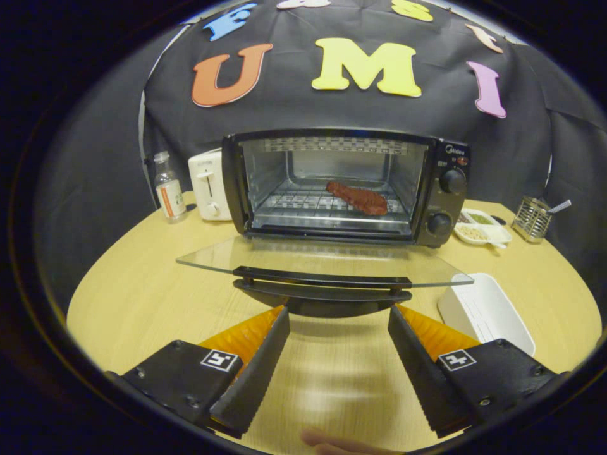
> Which has more distance from the camera: point (420, 211) or point (337, 247)?
point (337, 247)
> What's the z-distance of point (195, 133) from the camera in millimeters?
about 580 mm
> I'd like the distance from the camera to point (429, 218). In millimeters, please.
about 240 mm
> Depth estimate for point (461, 97), please. In millimeters, please.
about 380 mm
> Taking 100 mm as the threshold, is point (279, 222) beyond it from the camera? Reply YES or NO.
YES
> Give me the depth of point (389, 225). In millimeters, please.
about 288 mm
